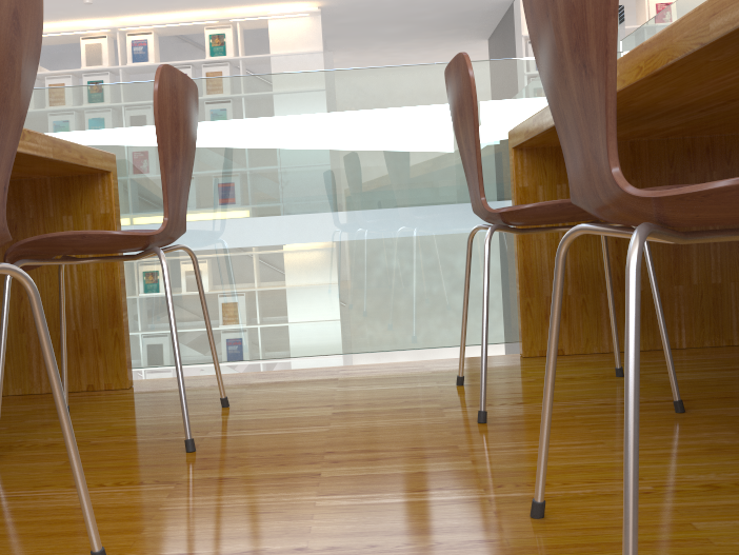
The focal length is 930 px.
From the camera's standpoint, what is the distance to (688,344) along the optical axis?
252 cm

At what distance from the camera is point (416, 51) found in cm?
1079

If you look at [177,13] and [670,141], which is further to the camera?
[177,13]

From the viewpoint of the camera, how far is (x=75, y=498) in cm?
137

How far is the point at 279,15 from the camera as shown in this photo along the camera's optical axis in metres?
8.10

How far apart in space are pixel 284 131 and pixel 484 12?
22.9 feet

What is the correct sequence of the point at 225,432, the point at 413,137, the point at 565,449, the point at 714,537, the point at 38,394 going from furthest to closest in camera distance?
the point at 413,137
the point at 38,394
the point at 225,432
the point at 565,449
the point at 714,537

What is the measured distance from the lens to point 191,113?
1.82 metres

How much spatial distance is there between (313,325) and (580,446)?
3.64 feet

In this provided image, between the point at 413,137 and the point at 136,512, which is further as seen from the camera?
the point at 413,137

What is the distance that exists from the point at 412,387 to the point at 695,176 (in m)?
0.97

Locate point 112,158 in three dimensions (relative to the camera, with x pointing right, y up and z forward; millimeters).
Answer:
(-654, 302, 2337)

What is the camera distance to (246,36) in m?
10.4

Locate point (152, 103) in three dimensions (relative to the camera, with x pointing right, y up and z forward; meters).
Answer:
(-0.58, 0.46, 2.46)

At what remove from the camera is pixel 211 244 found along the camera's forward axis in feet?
8.17

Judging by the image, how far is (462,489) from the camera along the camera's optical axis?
133 cm

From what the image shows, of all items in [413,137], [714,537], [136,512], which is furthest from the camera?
[413,137]

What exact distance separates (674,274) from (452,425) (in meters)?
1.05

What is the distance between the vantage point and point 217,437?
174 centimetres

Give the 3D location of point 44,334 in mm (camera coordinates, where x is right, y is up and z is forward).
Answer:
(-358, -63, 1011)

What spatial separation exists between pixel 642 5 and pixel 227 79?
676cm

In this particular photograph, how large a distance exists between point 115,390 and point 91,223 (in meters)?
0.43

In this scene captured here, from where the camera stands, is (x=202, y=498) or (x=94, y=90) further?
(x=94, y=90)
